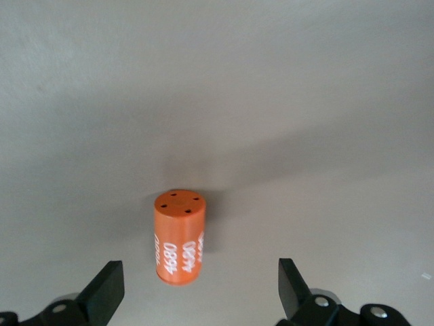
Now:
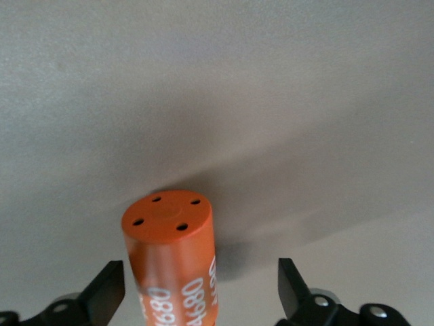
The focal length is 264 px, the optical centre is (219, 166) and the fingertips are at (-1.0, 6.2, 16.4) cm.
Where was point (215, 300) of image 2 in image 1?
[200, 259]
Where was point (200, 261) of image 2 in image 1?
[195, 232]
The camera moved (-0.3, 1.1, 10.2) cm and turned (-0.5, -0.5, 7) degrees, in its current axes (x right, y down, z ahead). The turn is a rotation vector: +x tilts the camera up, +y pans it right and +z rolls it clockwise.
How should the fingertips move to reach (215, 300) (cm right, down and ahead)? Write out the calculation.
In image 1: (200, 259)
Lens distortion: small
Corrected for the turn = (200, 259) rotated by (0.5, 0.5, -7) degrees = (214, 258)
Disparity in y = 258 − 300 = -42 px
Pixels from centre = 258 − 166 = 92 px
Depth = (focal length × move down − pixels from centre × move ahead) / disparity = (264 × 1.1 − 92 × 10.2) / (-42) = (290.4 − 938.4) / (-42) = -648 / (-42) = 15.4 cm
Right of the camera = (x − centre x) × depth / focal length = (215 − 219) × 15.4 / 264 = -0.2 cm
Down from the camera = (y − centre y) × depth / focal length = (300 − 166) × 15.4 / 264 = 7.8 cm
From the fingertips = (right, down, depth) − fingertips = (-0.2, 7.8, 15.4) − (-1.0, 6.2, 16.4) = (0.8, 1.6, -1.0) cm
Is that point where the fingertips would close? maybe
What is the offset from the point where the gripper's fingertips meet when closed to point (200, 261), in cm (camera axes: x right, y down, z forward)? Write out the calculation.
In image 1: (195, 232)
Lens distortion: small
Corrected for the turn = (195, 232) rotated by (0.5, 0.5, -7) degrees = (205, 232)
Disparity in y = 232 − 261 = -29 px
Pixels from centre = 232 − 166 = 66 px
Depth = (focal length × move down − pixels from centre × move ahead) / disparity = (264 × 1.1 − 66 × 10.2) / (-29) = (290.4 − 673.2) / (-29) = -382.8 / (-29) = 13.2 cm
Right of the camera = (x − centre x) × depth / focal length = (200 − 219) × 13.2 / 264 = -0.9 cm
Down from the camera = (y − centre y) × depth / focal length = (261 − 166) × 13.2 / 264 = 4.8 cm
From the fingertips = (right, down, depth) − fingertips = (-0.9, 4.8, 13.2) − (-1.0, 6.2, 16.4) = (0.1, -1.4, -3.2) cm
Is that point where the fingertips would close? maybe
